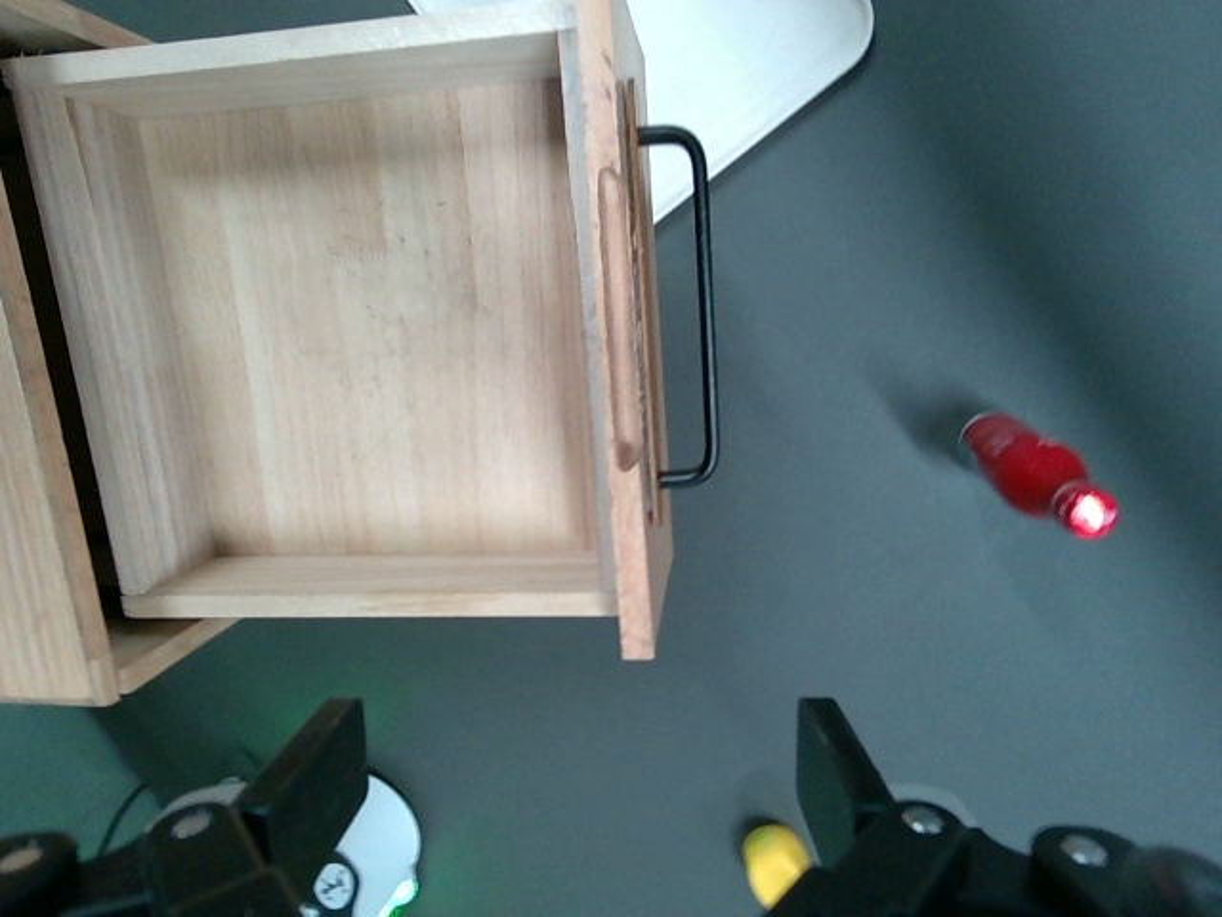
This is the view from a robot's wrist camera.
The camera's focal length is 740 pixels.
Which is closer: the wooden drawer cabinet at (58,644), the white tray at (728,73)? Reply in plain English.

That would be the wooden drawer cabinet.

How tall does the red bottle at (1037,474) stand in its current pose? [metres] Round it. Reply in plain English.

It's 0.19 m tall.

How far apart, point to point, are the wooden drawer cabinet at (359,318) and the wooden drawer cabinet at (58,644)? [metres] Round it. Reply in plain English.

It comes to 0.22 m.

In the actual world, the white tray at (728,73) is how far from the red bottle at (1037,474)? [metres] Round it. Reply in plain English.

0.37 m or so.

